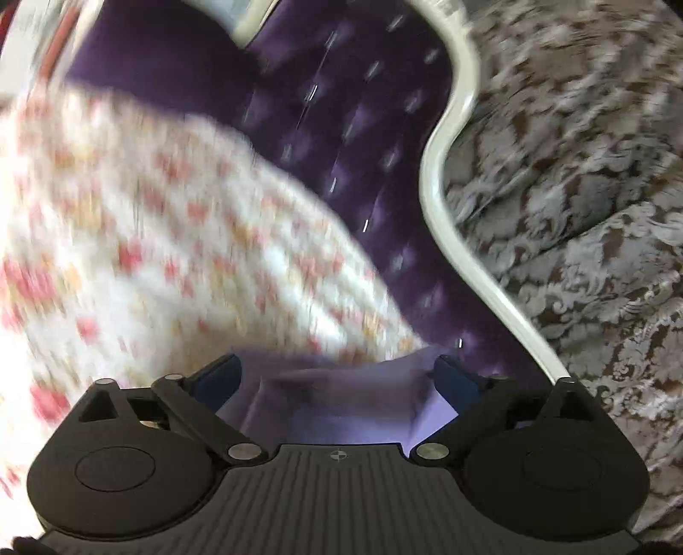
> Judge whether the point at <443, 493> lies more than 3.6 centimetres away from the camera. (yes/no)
yes
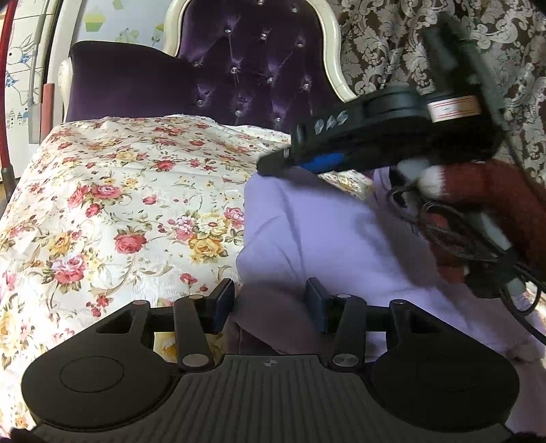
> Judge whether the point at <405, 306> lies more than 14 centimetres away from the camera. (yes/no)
no
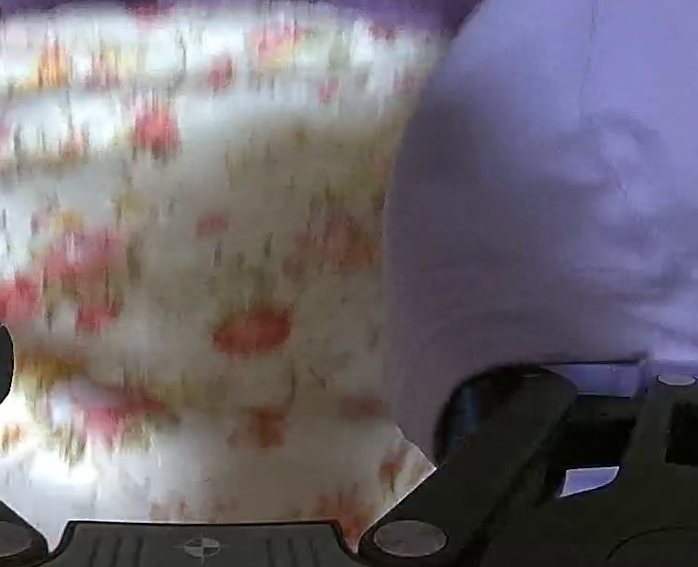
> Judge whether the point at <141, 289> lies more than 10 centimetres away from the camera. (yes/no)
yes
